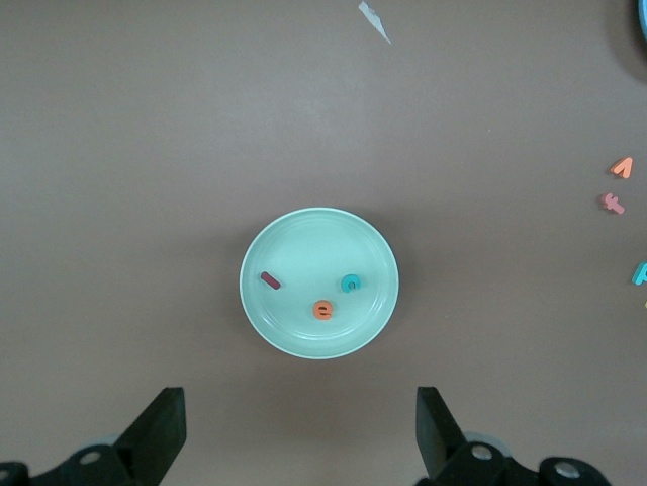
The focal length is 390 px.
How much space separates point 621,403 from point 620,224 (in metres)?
0.270

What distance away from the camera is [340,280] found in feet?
1.670

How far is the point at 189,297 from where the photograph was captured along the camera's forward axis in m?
0.510

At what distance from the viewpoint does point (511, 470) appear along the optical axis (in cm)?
10.0

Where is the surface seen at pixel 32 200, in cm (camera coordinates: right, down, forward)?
(-35.9, -5.7, 47.5)

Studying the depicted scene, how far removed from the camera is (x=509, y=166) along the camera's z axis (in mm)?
489

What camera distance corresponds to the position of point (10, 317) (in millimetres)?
505

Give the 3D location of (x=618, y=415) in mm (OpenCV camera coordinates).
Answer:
(432, 249, 576)

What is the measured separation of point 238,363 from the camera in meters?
0.534

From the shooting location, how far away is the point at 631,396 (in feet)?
1.868

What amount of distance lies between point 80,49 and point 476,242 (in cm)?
52.7

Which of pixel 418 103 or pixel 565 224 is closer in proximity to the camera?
pixel 418 103

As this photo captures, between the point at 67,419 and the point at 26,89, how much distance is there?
0.431 meters

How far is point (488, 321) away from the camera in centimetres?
53.4

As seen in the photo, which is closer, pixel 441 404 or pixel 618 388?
pixel 441 404

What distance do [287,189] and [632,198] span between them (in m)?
0.447

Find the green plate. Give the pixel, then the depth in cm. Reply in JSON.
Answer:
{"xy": [303, 238], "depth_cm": 49.5}

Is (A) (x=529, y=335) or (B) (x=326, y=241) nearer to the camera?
(B) (x=326, y=241)
